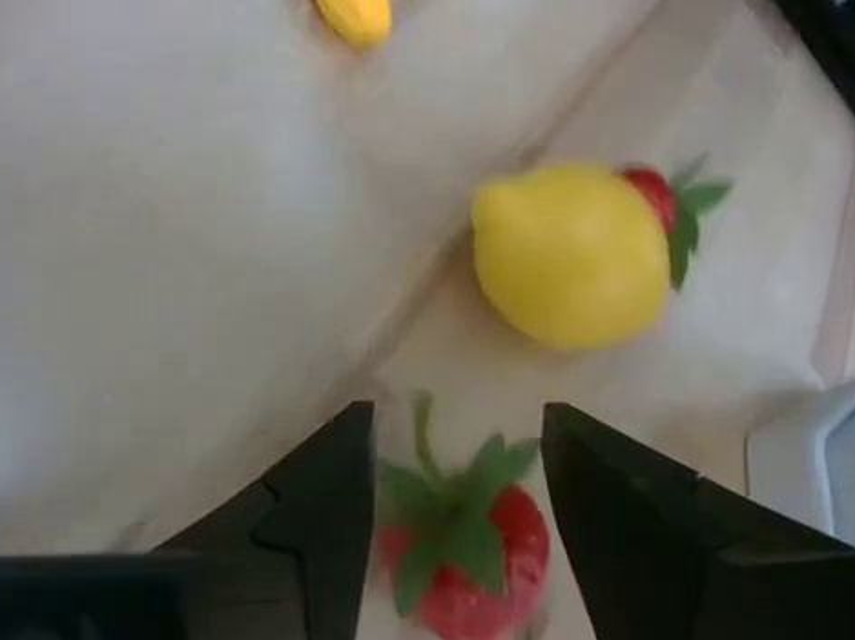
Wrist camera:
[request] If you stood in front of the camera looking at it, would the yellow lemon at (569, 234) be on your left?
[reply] yes
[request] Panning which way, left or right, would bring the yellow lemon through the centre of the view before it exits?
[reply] right
